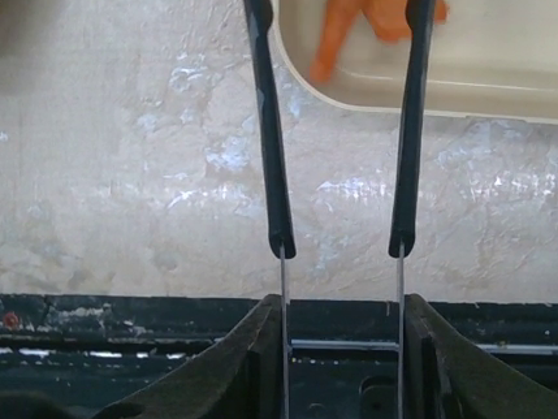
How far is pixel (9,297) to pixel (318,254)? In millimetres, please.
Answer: 192 millimetres
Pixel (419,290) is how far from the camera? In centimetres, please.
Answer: 31.2 centimetres
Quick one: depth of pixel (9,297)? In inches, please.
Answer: 14.3 inches
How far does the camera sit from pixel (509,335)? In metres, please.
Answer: 0.313 metres
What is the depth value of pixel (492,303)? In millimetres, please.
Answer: 307 millimetres
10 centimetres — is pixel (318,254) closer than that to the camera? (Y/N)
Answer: N
